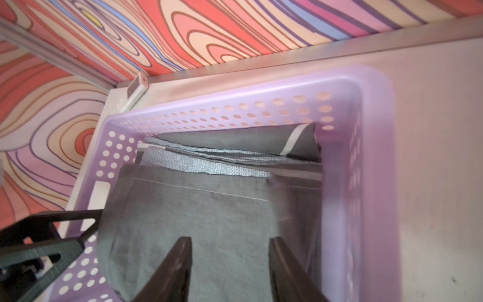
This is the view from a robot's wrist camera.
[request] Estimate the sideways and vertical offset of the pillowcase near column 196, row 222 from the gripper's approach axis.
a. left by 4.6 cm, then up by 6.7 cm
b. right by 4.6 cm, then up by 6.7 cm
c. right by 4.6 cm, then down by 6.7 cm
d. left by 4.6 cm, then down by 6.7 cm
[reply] d
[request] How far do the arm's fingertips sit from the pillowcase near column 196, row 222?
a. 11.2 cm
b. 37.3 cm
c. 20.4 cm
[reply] a
